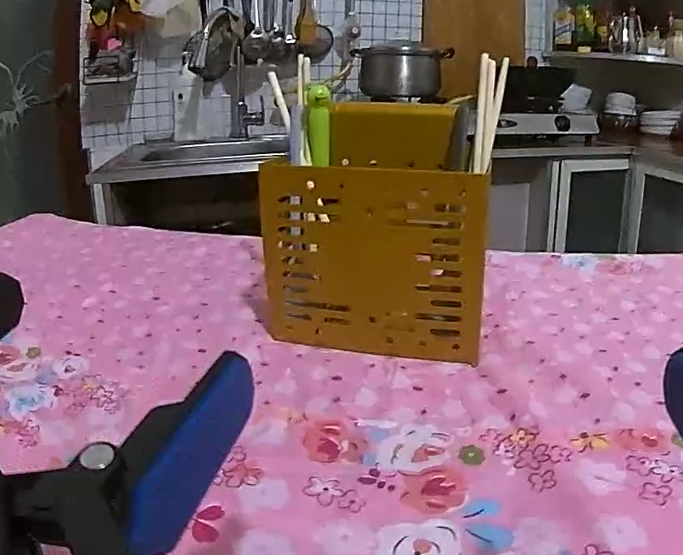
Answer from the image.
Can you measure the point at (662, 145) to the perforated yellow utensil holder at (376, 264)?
About 148.6 cm.
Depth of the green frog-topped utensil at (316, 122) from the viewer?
About 36.8 cm.
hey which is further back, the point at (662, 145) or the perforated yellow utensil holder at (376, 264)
The point at (662, 145).
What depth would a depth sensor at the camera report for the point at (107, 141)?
About 154.4 cm.
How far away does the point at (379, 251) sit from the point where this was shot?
About 32.0 cm.
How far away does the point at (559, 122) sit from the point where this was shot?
About 131.8 cm.
